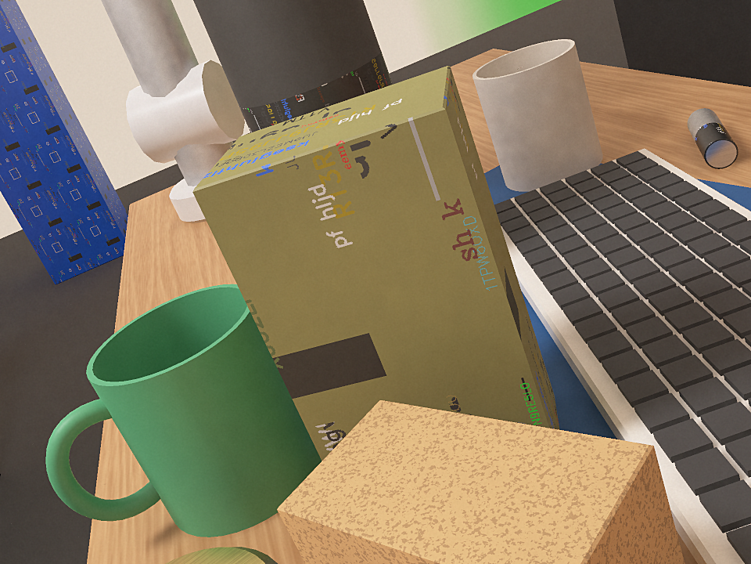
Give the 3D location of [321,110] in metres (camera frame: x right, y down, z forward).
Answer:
(-0.022, -0.069, 0.322)

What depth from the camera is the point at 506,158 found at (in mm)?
612

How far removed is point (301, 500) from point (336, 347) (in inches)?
2.82

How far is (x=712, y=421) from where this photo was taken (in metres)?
0.301

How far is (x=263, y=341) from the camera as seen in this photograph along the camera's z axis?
0.367m

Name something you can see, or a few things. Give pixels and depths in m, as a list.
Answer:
- box (379, 262): 0.284 m

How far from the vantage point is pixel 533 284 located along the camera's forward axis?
0.450 m

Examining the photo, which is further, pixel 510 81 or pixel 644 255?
pixel 510 81

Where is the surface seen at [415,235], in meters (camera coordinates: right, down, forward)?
(0.014, -0.016, 0.278)

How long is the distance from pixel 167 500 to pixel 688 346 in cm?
24.9

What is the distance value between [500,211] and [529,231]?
0.164ft

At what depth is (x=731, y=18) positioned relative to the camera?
0.943 m

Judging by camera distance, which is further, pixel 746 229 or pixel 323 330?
pixel 746 229

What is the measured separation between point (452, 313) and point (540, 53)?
15.83 inches

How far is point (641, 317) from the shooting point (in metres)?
0.379

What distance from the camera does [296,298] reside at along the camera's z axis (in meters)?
0.295

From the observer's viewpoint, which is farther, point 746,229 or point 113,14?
point 113,14

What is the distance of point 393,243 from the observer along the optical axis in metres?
0.280
